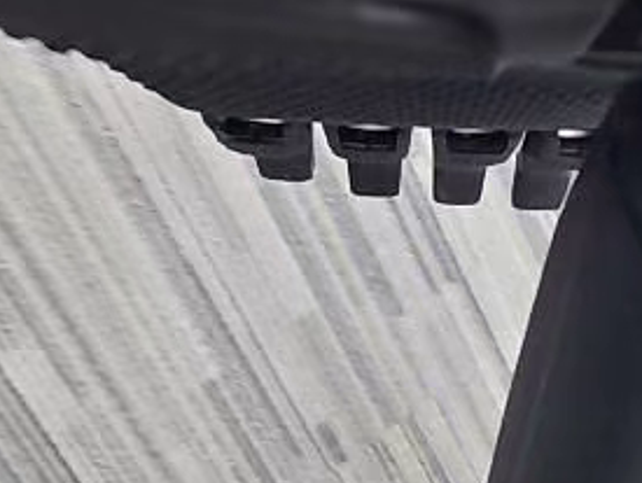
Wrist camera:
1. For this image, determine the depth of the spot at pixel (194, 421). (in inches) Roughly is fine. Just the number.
24
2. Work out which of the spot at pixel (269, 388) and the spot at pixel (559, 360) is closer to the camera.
spot at pixel (559, 360)
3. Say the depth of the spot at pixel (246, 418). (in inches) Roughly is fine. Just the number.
25
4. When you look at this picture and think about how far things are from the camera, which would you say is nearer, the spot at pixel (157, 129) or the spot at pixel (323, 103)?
spot at pixel (323, 103)
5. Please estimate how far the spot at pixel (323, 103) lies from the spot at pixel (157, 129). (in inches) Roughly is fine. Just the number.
22
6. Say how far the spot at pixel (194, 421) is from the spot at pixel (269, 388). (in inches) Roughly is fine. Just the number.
3
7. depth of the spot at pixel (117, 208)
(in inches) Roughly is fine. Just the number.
23
